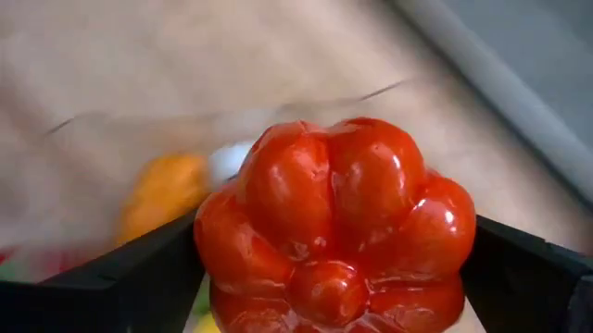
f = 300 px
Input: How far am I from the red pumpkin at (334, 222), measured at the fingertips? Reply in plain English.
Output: The straight-line distance between the gripper tips and the red pumpkin at (334, 222) is 0.040 m.
